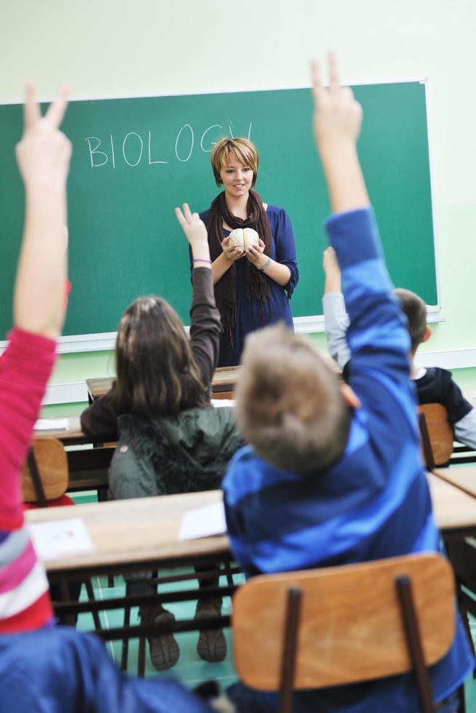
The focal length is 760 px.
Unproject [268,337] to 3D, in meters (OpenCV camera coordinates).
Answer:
(0.04, -0.03, 1.12)

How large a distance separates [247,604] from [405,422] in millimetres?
367

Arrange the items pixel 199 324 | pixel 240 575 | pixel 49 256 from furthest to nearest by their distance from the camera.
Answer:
pixel 240 575, pixel 199 324, pixel 49 256

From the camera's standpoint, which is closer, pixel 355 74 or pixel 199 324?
pixel 199 324

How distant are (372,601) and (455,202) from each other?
4.30 m

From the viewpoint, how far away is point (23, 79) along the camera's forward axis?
4.56 m

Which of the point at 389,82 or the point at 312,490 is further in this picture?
the point at 389,82

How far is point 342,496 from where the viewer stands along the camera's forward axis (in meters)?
1.11

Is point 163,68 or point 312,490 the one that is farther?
point 163,68

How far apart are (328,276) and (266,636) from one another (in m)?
1.55

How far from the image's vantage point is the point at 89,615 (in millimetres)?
3000

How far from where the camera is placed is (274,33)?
4.74 m

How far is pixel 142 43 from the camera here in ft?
15.1

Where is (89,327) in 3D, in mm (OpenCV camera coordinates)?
(-923, -179, 4707)

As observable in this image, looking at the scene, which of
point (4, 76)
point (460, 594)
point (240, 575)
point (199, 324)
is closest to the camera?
point (460, 594)

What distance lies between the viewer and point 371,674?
1.17 metres

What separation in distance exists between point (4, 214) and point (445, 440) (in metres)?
3.14

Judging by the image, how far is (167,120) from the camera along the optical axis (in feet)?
15.3

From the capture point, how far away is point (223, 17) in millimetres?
4676

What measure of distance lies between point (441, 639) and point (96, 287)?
3.79 m

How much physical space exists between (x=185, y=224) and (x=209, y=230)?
1.23 m

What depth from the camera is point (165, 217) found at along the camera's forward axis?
4.71 meters

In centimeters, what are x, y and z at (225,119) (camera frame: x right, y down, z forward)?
(-8, -148, 471)
